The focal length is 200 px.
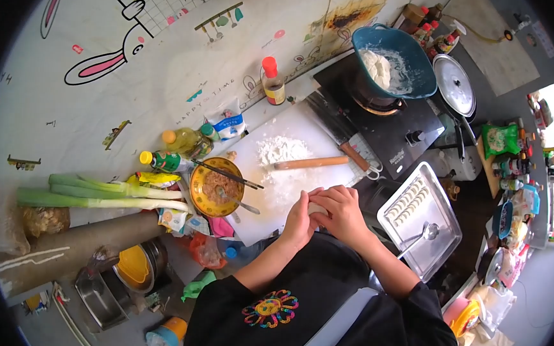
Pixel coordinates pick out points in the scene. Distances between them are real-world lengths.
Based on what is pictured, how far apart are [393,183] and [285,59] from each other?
933 millimetres

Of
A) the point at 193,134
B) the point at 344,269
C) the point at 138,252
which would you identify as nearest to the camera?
the point at 344,269

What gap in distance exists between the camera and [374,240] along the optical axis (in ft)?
1.067

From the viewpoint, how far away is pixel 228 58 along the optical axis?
0.388 m

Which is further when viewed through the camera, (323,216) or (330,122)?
(330,122)

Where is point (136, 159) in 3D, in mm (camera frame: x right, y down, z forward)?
(-392, -44, 448)

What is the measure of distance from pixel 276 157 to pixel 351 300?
18.81 inches

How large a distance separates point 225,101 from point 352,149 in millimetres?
424

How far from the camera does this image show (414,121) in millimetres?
529

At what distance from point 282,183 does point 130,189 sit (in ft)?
1.525

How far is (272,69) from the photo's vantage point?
1.513 ft

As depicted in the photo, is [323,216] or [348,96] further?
[348,96]

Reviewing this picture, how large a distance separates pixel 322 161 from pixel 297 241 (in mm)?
320

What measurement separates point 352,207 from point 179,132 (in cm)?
46.3

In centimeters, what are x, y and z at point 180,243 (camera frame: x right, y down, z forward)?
(-65.2, 46.4, 114.8)

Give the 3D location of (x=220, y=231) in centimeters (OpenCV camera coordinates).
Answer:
(-19.7, 20.1, 64.7)

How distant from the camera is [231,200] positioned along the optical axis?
62.2cm

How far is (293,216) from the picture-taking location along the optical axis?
1.174 ft

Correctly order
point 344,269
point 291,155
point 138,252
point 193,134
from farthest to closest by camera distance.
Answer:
point 138,252, point 291,155, point 193,134, point 344,269

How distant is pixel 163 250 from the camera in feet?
2.936

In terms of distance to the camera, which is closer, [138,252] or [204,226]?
[204,226]

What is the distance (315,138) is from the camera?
2.098 ft

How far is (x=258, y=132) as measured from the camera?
659 millimetres
